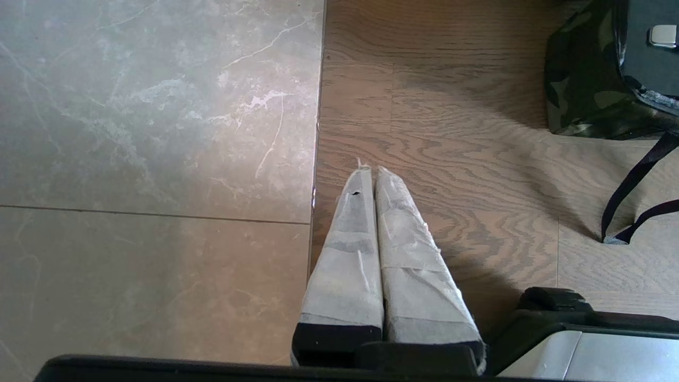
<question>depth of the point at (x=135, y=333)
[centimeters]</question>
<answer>Relative to the camera, the point at (x=135, y=333) sits at a depth of 56.5 centimetres.</answer>
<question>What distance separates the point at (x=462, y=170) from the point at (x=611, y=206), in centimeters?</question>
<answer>The estimated distance from the point at (x=611, y=206) to the point at (x=462, y=170) is 25.1 centimetres.</answer>
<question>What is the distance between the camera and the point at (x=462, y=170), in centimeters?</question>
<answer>Measured from the camera, the point at (x=462, y=170) is 61.9 centimetres away.</answer>
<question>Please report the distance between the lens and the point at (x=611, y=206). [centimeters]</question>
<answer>The range from the camera to the point at (x=611, y=206) is 57.8 centimetres.</answer>
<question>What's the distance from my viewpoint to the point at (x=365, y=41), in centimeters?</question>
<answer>By my estimate, the point at (x=365, y=41) is 63.1 centimetres from the camera.</answer>
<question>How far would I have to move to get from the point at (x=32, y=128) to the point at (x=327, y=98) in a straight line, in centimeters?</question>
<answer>The point at (x=32, y=128) and the point at (x=327, y=98) sit about 50.9 centimetres from each other.</answer>
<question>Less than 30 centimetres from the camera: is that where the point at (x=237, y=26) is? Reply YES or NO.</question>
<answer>NO.</answer>
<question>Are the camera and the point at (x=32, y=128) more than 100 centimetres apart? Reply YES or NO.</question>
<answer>NO.</answer>
